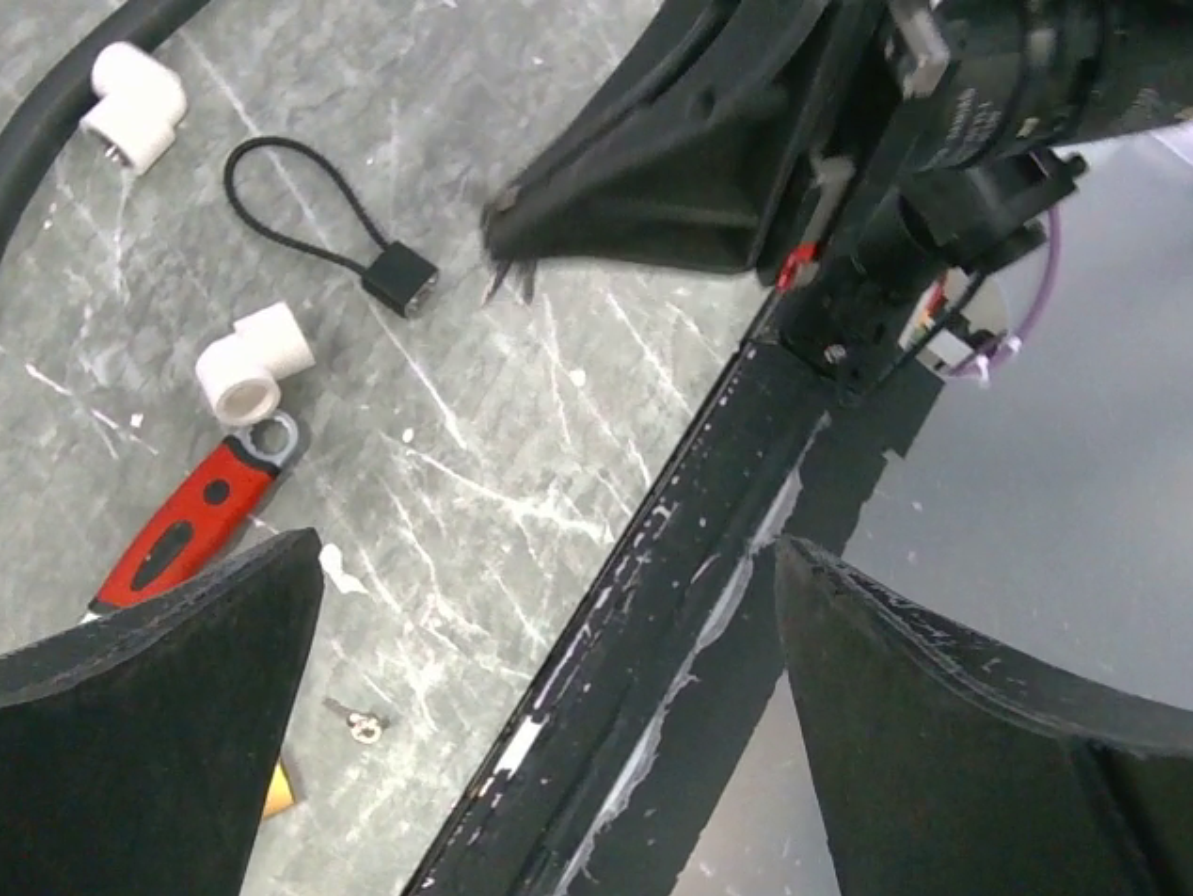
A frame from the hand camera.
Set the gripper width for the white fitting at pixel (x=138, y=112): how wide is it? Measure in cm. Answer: I'd say 5.3 cm.
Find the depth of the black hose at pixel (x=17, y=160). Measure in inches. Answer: 16.8 in from the camera.
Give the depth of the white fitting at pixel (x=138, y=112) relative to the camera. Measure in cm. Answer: The camera is 43.3 cm from the white fitting at pixel (x=138, y=112).
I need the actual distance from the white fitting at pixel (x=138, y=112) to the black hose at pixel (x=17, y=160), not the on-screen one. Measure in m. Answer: 0.068 m or so.
